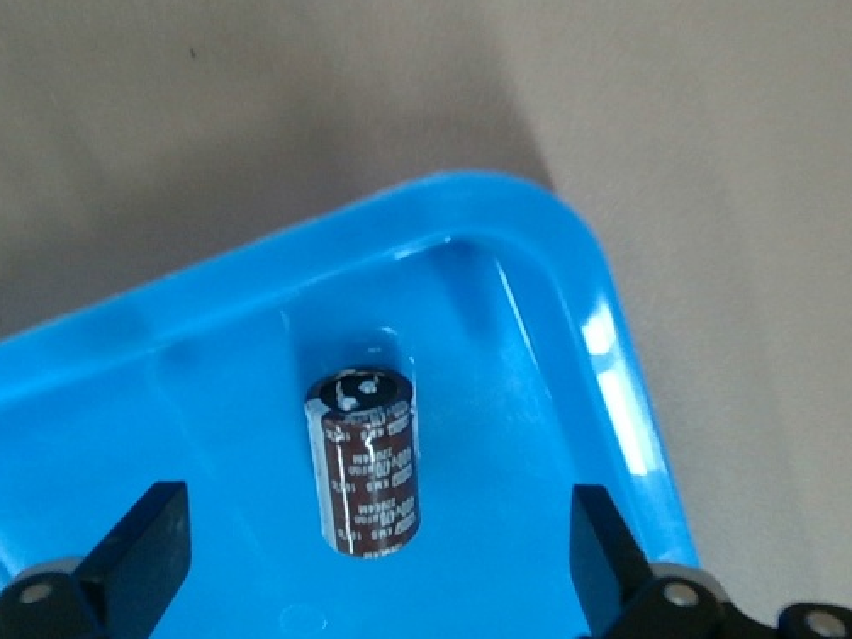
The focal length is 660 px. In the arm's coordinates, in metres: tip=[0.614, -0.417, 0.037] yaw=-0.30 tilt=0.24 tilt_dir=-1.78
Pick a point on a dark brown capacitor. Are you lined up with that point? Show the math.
Dark brown capacitor: pixel (369, 463)
Where the gripper would land: (381, 488)
Error right in the picture ≈ -0.004 m
Error up in the picture ≈ 0.008 m
Picture right, in the arm's axes = (cos(yaw), sin(yaw)) = (cos(-0.30), sin(-0.30)) = (0.955, -0.296)
Picture up, in the arm's axes = (-sin(yaw), cos(yaw)) = (0.296, 0.955)
Move = error right × picture right + error up × picture up = -0.004 × (0.955, -0.296) + 0.008 × (0.296, 0.955) = (-0.001, 0.009) m
Goal = tip + move = (0.614, -0.417) + (-0.001, 0.009) = (0.613, -0.408) m
Length of the move = √((-0.001)² + 0.009²) = 0.009 m
Lined up (within 0.02 m)? 0.009 < 0.02, so yes
